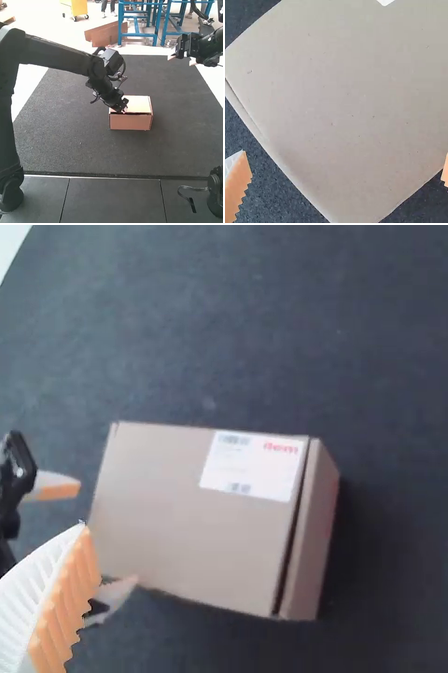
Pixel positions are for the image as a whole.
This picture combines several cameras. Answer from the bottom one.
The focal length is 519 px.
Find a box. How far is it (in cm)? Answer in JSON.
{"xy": [211, 514], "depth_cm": 35.8}
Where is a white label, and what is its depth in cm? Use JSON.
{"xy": [250, 464], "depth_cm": 36.0}
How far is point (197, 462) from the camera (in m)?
0.374
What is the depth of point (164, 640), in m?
0.432
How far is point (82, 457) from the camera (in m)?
0.525
